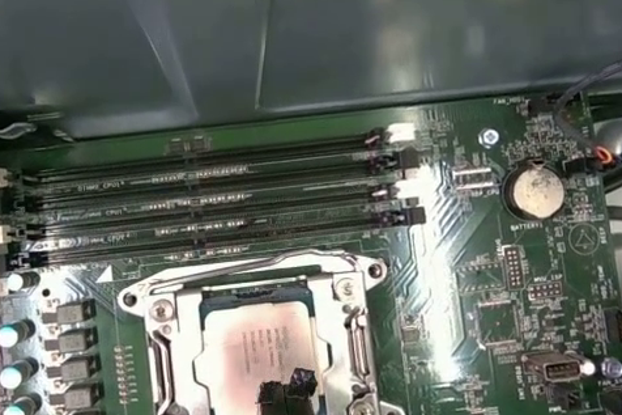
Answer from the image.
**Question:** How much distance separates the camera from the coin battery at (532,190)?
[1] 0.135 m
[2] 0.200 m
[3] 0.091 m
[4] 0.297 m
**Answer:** 2

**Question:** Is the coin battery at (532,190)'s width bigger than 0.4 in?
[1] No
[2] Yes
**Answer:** 2

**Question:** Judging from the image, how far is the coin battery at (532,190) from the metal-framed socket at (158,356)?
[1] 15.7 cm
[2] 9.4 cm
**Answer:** 1

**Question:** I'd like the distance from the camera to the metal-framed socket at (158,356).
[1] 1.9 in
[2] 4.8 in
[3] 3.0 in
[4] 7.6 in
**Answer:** 4

